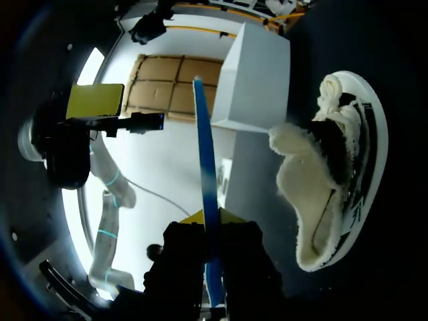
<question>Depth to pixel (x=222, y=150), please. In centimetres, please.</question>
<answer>Pixel (x=222, y=150) sits about 155.9 cm away.</answer>
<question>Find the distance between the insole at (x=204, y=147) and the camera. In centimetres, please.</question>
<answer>8.6 cm, roughly.</answer>
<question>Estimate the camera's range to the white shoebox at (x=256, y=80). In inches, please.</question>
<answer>I'd estimate 10.9 in.</answer>
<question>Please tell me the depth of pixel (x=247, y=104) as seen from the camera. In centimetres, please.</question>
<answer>28.6 cm.</answer>
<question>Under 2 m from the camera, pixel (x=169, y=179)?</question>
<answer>yes</answer>
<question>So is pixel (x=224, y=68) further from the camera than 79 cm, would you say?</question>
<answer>no</answer>
